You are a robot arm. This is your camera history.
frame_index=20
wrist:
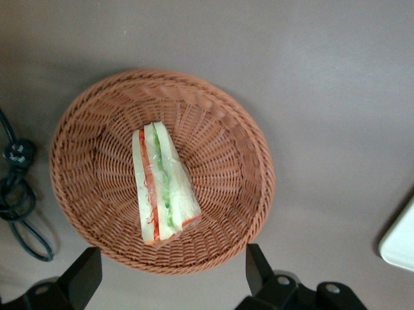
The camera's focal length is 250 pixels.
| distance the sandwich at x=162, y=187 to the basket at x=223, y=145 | 10.7 cm |
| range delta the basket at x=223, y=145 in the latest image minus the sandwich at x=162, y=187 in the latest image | 6.2 cm |
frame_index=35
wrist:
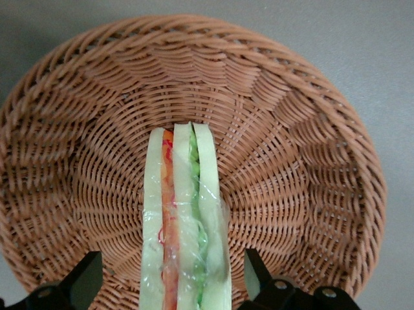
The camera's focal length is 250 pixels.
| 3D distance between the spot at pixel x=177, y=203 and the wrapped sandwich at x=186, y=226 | 1.5 cm |
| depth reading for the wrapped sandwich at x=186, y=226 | 14.9 cm |
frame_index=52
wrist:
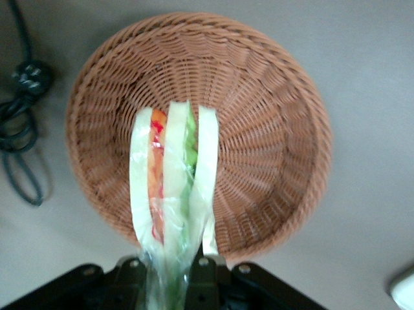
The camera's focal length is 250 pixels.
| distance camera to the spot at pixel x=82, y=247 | 42.9 cm |
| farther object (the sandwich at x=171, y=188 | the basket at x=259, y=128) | the basket |
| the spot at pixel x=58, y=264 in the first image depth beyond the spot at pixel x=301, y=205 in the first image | 6.7 cm |
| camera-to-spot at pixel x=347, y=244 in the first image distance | 40.7 cm |
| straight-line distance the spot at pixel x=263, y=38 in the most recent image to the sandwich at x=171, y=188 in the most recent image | 16.4 cm |
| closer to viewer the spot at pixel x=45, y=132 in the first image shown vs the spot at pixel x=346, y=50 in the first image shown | the spot at pixel x=346, y=50 in the first image shown |
